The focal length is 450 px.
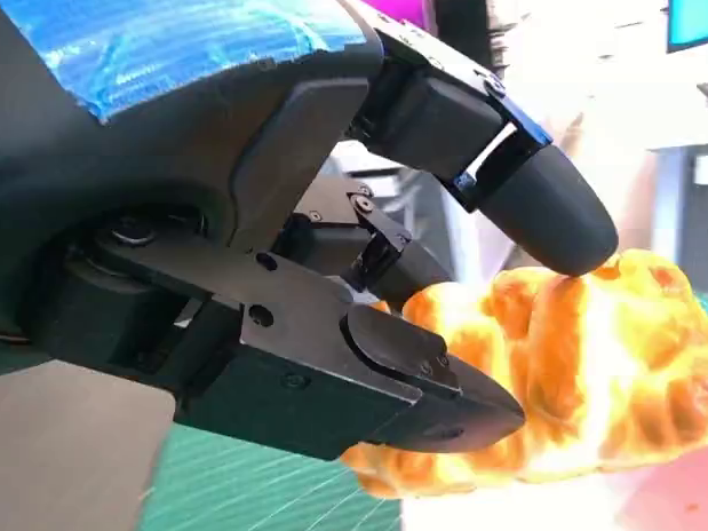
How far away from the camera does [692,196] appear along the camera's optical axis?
2.931ft

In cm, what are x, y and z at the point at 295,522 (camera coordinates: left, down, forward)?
(4.5, 19.9, 34.4)

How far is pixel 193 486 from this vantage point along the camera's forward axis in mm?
398

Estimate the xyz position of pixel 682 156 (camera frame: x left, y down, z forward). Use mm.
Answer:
(-649, -216, 875)

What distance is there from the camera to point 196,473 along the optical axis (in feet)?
1.353

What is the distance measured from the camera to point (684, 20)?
832mm

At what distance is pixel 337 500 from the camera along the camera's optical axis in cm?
35.4

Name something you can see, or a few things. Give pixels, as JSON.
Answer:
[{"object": "bread", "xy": [587, 357]}]

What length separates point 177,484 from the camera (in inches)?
15.93

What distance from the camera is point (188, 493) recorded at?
39.3 centimetres

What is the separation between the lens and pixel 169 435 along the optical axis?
1.533ft
